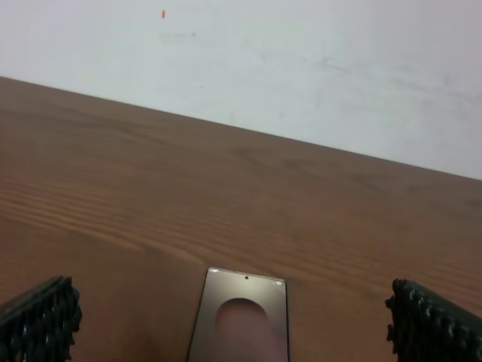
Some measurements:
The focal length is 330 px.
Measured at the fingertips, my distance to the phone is 19 cm.
